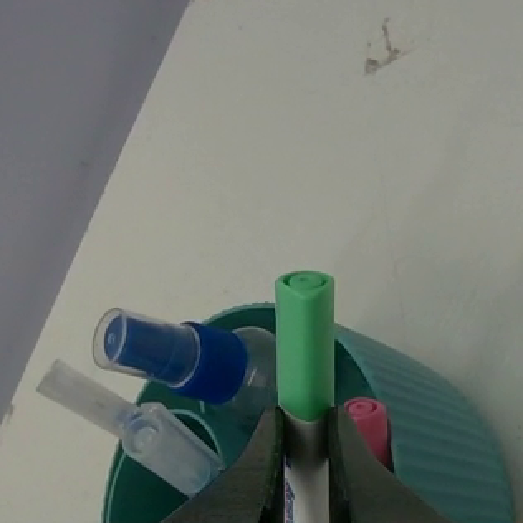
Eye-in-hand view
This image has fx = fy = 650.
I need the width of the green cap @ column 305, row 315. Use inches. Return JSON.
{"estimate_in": 0.5}
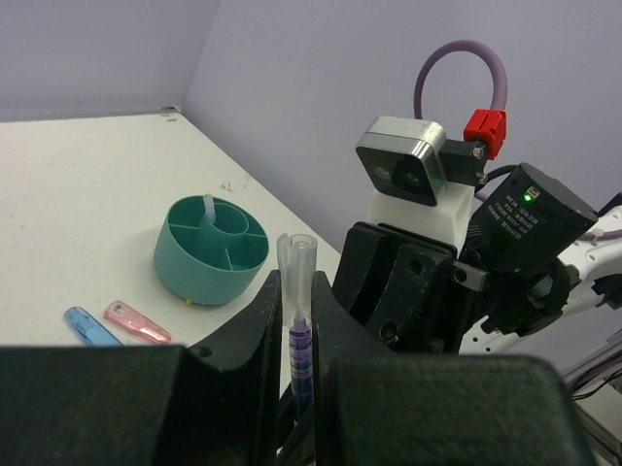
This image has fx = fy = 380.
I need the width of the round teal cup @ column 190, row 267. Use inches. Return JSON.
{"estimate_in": 5.3}
